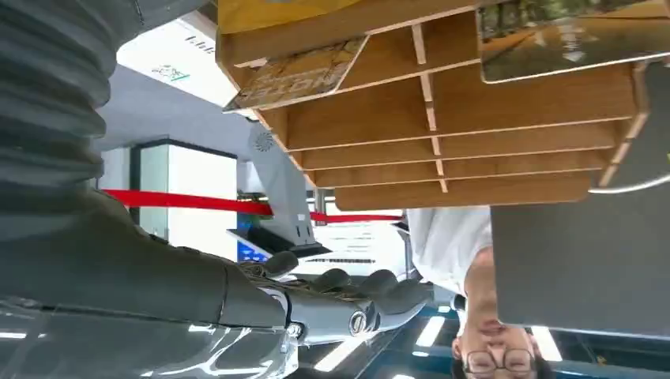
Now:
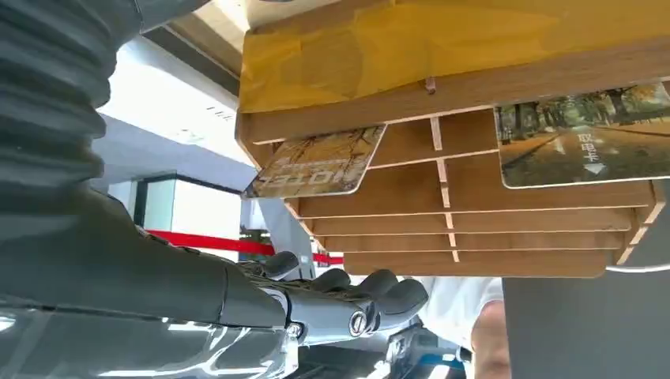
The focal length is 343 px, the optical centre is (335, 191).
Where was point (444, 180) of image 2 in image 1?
[429, 99]
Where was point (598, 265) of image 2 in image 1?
[582, 188]
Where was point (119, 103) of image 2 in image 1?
hidden
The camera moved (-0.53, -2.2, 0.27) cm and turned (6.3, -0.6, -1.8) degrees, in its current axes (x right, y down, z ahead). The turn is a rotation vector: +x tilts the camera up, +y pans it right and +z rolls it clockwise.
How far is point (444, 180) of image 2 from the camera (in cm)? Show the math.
In image 1: (429, 99)
Lens distortion: small
With the camera's turn undone = (429, 99) rotated by (-6.3, 0.6, 1.8) degrees = (433, 141)
Disparity in y = 141 - 180 = -39 px
Pixels from centre = 141 - 191 = -50 px
Depth = (focal length * move down - pixels from centre * move ahead) / disparity = (343 * (-2.2) - (-50) * 0.27) / (-39) = (-754.6 - (-13.5)) / (-39) = -741.1 / (-39) = 19.0 cm
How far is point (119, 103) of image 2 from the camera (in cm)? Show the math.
In image 1: hidden, so can't triangulate
Depth ~ 22.8 cm
